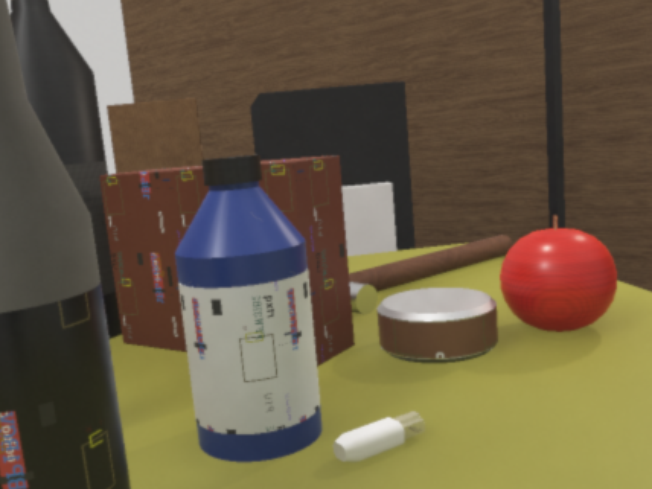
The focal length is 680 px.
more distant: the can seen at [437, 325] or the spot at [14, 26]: The spot at [14, 26]
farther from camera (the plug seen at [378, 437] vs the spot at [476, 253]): The spot at [476, 253]
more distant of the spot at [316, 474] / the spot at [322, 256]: The spot at [322, 256]
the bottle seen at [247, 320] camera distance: 32.8 centimetres
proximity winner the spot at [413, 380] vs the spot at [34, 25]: The spot at [413, 380]
